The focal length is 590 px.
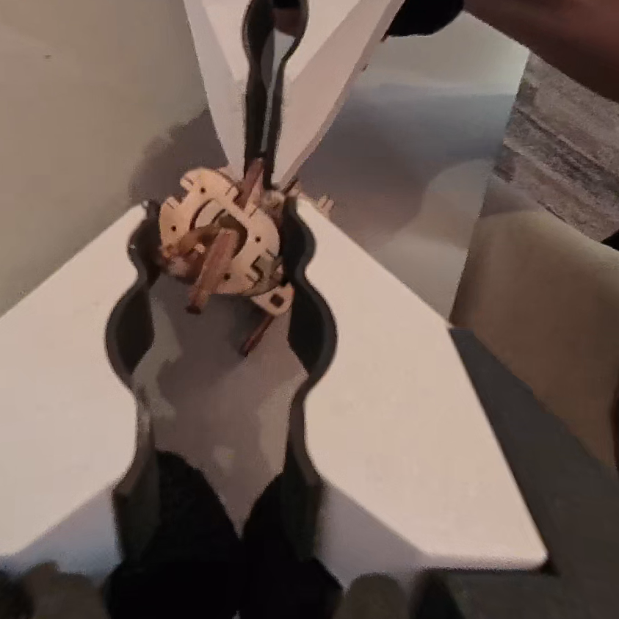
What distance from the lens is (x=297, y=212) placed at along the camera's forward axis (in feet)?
0.420

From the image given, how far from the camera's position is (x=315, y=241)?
119mm

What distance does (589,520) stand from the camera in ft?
0.242

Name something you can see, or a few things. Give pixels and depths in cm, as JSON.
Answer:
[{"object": "round wooden disc assembly", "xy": [222, 237], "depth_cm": 13.0}, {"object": "thin wooden strip", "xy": [255, 176], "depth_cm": 14.3}]

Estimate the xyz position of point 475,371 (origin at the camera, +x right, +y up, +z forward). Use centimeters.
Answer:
(2.3, -0.9, 9.2)

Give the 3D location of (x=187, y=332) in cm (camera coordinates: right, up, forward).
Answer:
(-4.3, -0.8, 20.0)

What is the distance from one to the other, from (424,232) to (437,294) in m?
0.035

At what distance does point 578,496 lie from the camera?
3.00 inches

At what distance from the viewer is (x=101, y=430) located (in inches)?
2.97

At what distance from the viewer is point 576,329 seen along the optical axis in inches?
14.42

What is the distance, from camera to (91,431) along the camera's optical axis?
75 mm

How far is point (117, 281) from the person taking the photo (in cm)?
10.2
